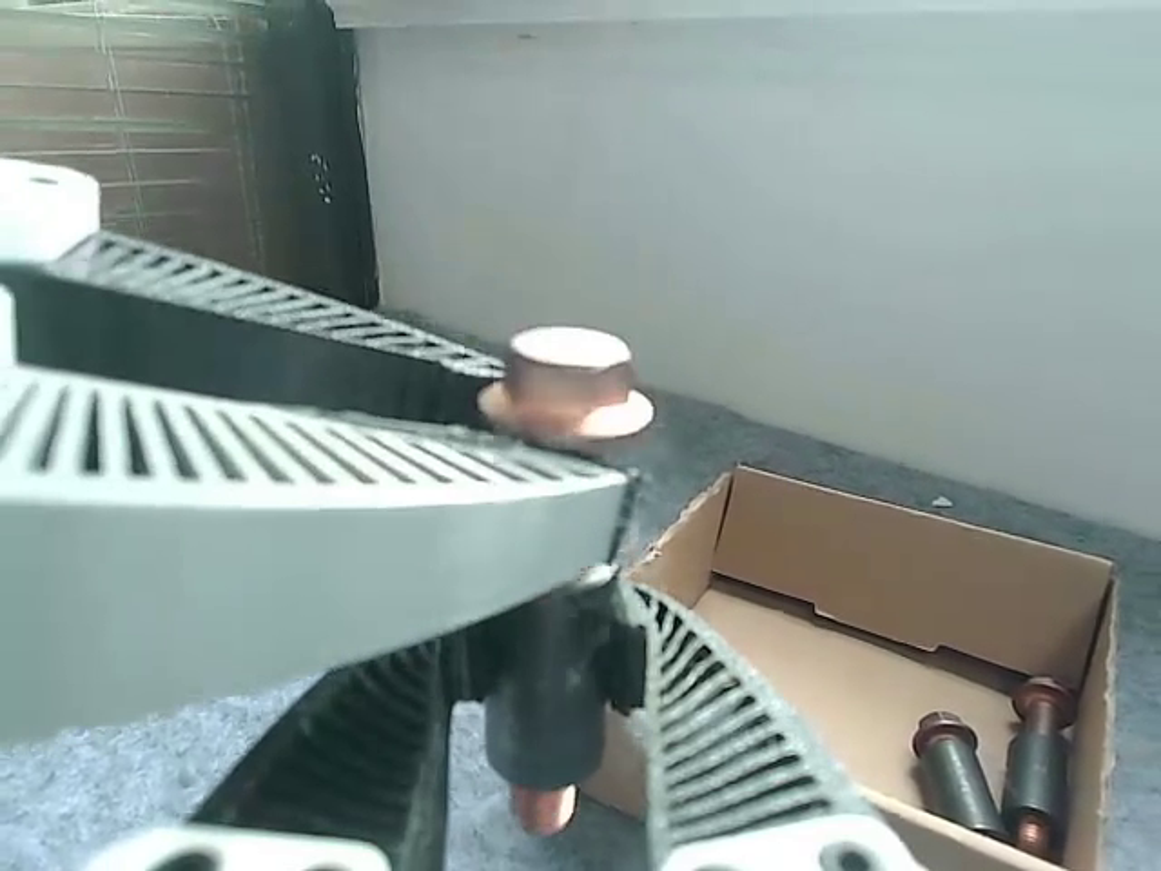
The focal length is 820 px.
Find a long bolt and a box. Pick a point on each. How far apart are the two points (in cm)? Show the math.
Long bolt: pixel (1042, 703), depth ≈ 28.9 cm
Box: pixel (880, 616), depth ≈ 33.7 cm
Gap across the image ≈ 4.5 cm
Depth gap = 33.7 − 28.9 = 4.8 cm
Straight-line distance = √(gap across the image² + depth gap²) = √(4.5² + 4.8²) = 6.6 cm
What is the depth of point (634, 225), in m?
0.57
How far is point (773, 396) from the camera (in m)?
0.54
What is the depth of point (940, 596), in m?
0.33
